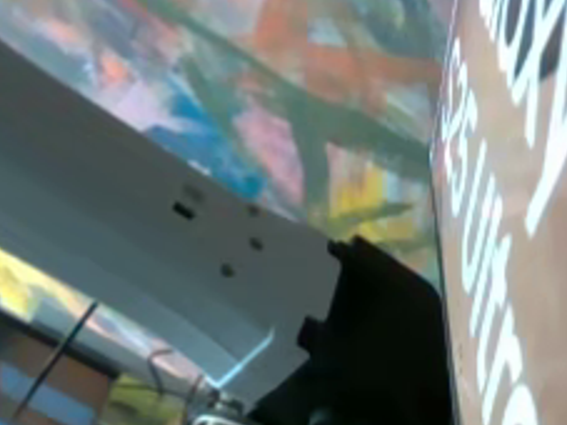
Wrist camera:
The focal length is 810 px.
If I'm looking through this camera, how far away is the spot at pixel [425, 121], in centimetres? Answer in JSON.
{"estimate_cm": 105.7}
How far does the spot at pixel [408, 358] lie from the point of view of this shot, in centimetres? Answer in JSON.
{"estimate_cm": 33.7}
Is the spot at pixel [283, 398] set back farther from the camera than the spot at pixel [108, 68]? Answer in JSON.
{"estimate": false}
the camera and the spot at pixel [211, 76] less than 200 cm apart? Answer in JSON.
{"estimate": true}
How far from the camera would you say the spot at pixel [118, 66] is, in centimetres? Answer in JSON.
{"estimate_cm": 120.6}
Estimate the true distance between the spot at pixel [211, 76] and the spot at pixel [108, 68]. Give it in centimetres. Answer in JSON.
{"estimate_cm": 16.2}
